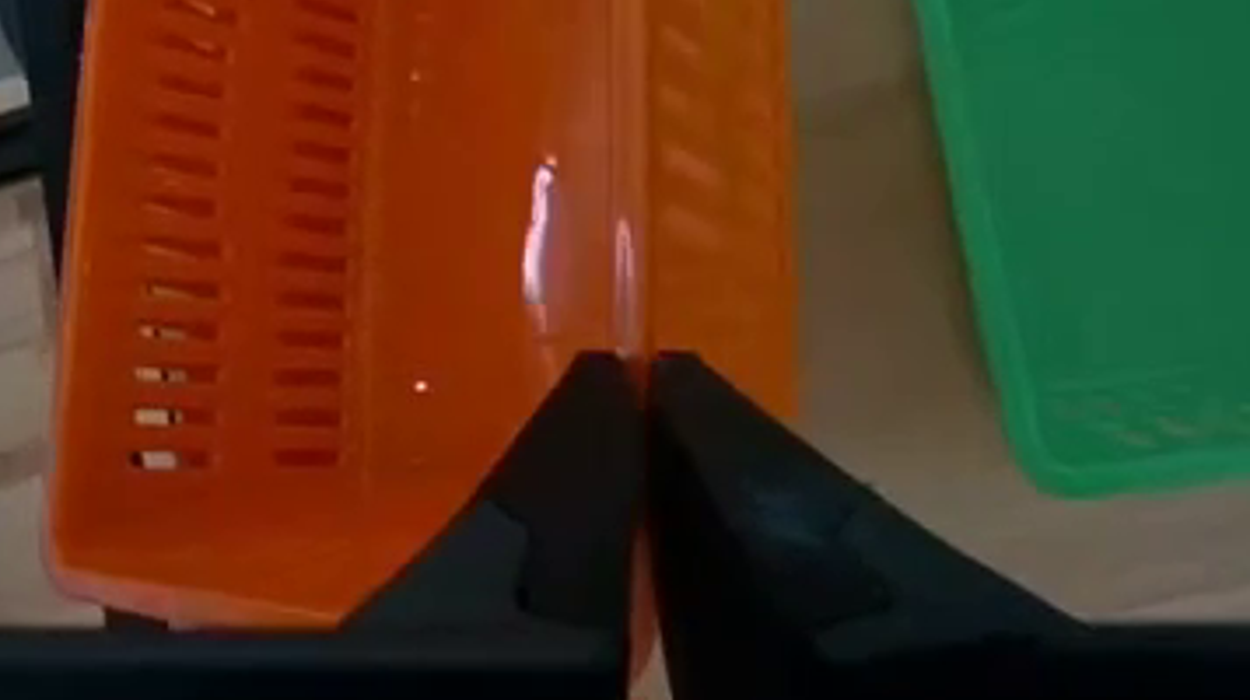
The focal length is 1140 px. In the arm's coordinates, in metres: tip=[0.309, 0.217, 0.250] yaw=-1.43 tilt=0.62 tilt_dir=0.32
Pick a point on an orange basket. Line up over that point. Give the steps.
Orange basket: at (365, 113)
Spot straight below the gripper: (681, 491)
Error right in the image ≈ -0.065 m
Error up in the image ≈ 0.080 m
Image right, in the arm's axes = (cos(yaw), sin(yaw)) = (cos(-1.43), sin(-1.43)) = (0.140, -0.990)
Image up, in the arm's axes = (-sin(yaw), cos(yaw)) = (0.990, 0.140)
Move = error right × image right + error up × image up = -0.065 × (0.140, -0.990) + 0.080 × (0.990, 0.140) = (0.070, 0.076) m
Goal = tip + move = (0.309, 0.217) + (0.070, 0.076) = (0.379, 0.293) m
Length of the move = √(0.070² + 0.076²) = 0.103 m
Already lined up (within 0.02 m)? 0.103 ≥ 0.02, so no
